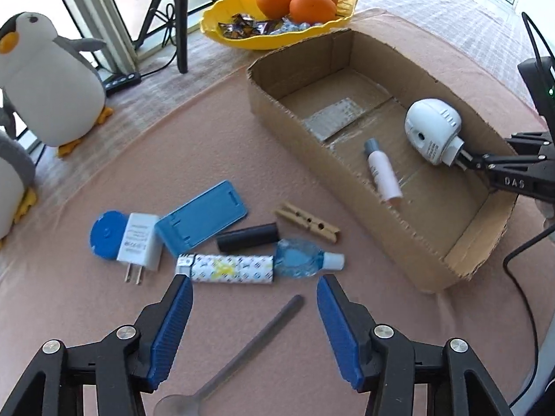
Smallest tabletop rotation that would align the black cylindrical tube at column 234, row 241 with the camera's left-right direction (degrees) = 13
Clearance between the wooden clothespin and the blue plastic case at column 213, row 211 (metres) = 0.026
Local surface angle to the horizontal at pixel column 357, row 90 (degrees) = 2
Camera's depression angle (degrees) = 65
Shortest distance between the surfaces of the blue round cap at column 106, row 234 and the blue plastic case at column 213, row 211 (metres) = 0.041
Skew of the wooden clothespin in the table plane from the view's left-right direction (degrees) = 30
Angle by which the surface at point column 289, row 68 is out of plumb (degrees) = 4
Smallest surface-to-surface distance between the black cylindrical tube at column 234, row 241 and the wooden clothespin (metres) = 0.011
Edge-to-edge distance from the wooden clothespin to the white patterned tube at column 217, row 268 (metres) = 0.034
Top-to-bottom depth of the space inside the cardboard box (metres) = 0.061
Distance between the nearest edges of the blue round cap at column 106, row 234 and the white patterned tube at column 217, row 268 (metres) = 0.064
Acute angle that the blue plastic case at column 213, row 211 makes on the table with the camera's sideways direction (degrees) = 35
